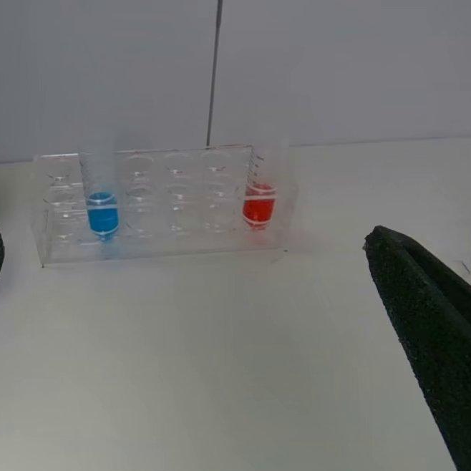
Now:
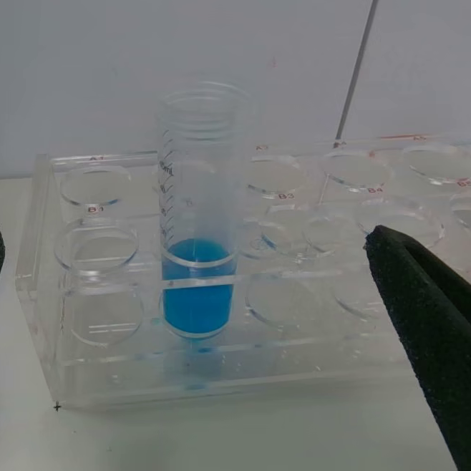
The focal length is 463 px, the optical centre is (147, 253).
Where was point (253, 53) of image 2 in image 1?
[148, 87]
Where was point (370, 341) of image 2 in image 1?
[195, 238]
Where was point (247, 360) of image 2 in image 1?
[134, 247]
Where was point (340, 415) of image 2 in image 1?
[171, 268]
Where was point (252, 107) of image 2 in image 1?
[153, 115]
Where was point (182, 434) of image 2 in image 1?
[98, 276]
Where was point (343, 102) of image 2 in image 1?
[206, 111]
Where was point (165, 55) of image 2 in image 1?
[100, 89]
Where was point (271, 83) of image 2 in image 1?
[162, 102]
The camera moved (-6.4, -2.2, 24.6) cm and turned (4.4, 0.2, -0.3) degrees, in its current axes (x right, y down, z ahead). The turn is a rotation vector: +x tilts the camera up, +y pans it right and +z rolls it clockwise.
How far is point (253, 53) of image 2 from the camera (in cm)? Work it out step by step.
Match in image 1: (148, 87)
Lens distortion: small
With the camera's turn undone = (148, 87) rotated by (-4.4, -0.2, 0.3) degrees = (147, 126)
Shift in x = 147 - 253 = -106 px
Pixels from centre = 147 - 147 = 0 px
Depth = (focal length × move right - pixels from centre × move ahead) / shift = (463 × (-6.4) - 0 × 24.6) / (-106) = (-2963.2 - 0) / (-106) = -2963.2 / (-106) = 28.0 cm
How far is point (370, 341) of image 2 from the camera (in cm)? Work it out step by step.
Match in image 1: (195, 238)
Lens distortion: small
With the camera's turn undone = (195, 238) rotated by (-4.4, -0.2, 0.3) degrees = (193, 274)
Shift in x = 193 - 370 = -177 px
Pixels from centre = 193 - 147 = 46 px
Depth = (focal length × move right - pixels from centre × move ahead) / shift = (463 × (-6.4) - 46 × 24.6) / (-177) = (-2963.2 - 1131.6) / (-177) = -4094.8 / (-177) = 23.1 cm
